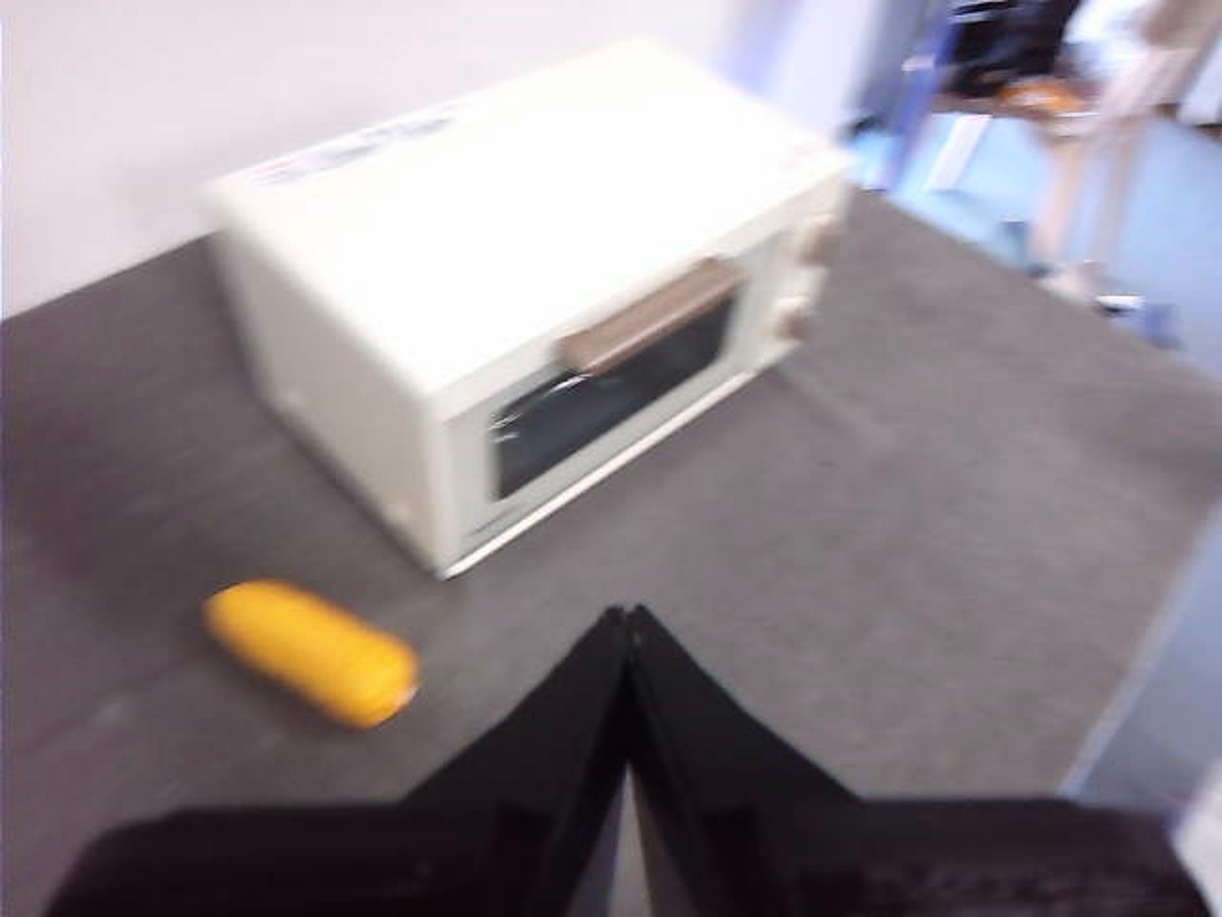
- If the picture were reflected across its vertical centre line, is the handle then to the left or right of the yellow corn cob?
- left
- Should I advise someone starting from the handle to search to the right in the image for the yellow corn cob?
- no
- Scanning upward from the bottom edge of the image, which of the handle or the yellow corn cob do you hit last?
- the handle
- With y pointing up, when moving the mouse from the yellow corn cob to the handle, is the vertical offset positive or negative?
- positive
